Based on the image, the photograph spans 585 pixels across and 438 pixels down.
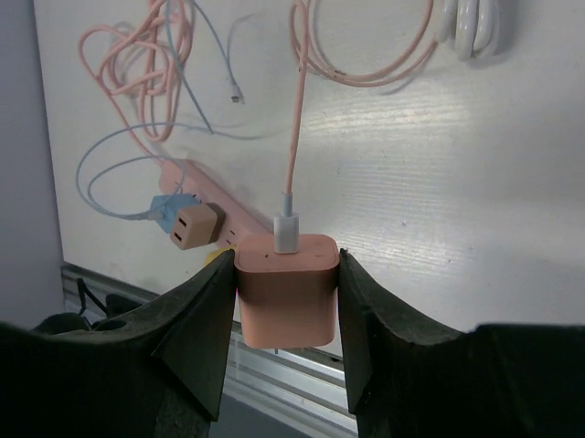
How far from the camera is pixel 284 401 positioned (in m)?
0.400

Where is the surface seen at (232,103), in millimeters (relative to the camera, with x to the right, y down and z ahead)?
(-73, -125, 392)

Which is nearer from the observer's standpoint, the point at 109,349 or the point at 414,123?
the point at 109,349

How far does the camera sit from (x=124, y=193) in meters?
0.548

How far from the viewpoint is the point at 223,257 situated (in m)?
0.135

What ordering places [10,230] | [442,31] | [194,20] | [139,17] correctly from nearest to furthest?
[442,31]
[194,20]
[139,17]
[10,230]

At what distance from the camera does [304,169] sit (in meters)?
0.347

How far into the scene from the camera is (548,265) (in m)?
0.240

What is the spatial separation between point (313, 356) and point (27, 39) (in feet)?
2.481

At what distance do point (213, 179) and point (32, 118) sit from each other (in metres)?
0.491

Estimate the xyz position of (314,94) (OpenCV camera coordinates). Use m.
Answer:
(0.014, -0.113, 0.329)

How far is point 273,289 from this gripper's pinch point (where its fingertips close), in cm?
1.4

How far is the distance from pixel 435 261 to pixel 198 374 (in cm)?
23.4

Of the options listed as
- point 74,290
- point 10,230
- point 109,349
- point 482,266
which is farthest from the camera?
point 74,290

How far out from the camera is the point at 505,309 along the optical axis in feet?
0.849

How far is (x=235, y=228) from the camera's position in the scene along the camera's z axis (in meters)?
0.374

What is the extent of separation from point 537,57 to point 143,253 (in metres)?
0.521

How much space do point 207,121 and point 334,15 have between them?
0.615 ft

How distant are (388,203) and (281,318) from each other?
0.598ft

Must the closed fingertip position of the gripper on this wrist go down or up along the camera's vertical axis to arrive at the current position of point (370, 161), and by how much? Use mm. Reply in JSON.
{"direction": "up", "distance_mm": 66}

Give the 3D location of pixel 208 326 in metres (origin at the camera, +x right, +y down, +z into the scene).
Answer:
(-0.026, 0.031, 0.101)

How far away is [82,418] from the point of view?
0.165ft

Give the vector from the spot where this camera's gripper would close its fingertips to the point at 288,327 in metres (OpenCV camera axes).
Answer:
(0.001, 0.028, 0.001)

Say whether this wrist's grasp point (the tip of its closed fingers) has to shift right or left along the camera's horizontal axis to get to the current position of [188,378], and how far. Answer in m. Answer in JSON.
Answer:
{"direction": "left", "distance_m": 0.021}

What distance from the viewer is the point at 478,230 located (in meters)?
0.263

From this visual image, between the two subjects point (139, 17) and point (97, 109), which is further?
point (97, 109)

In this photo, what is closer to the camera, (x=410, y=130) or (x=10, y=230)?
(x=410, y=130)
